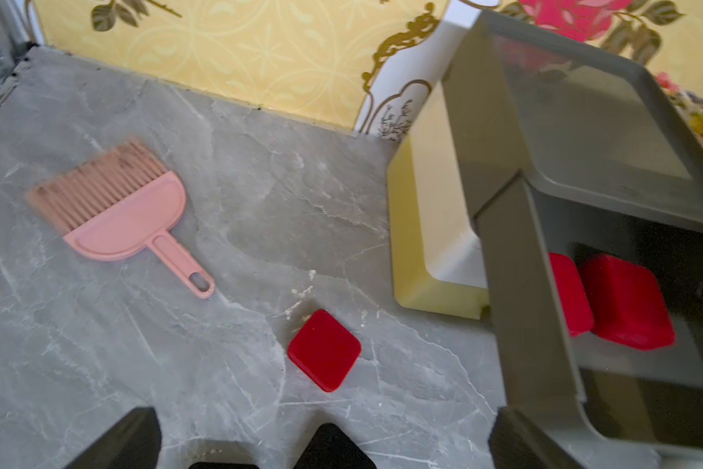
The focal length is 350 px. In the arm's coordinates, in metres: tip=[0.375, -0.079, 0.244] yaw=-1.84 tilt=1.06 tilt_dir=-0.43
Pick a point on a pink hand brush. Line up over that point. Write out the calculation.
Pink hand brush: pixel (114, 205)
Where the gripper would land: (242, 458)
Error right in the image ≈ -0.154 m
Error up in the image ≈ 0.208 m
Image right, in the arm's axes = (cos(yaw), sin(yaw)) = (cos(-1.84), sin(-1.84)) = (-0.266, -0.964)
Image up, in the arm's axes = (-sin(yaw), cos(yaw)) = (0.964, -0.266)
Move = error right × image right + error up × image up = -0.154 × (-0.266, -0.964) + 0.208 × (0.964, -0.266) = (0.241, 0.093) m
Goal = tip + move = (0.375, -0.079) + (0.241, 0.093) = (0.616, 0.014) m
Length of the move = √(0.241² + 0.093²) = 0.258 m
Lined up before moving (within 0.02 m)? 0.258 ≥ 0.02, so no
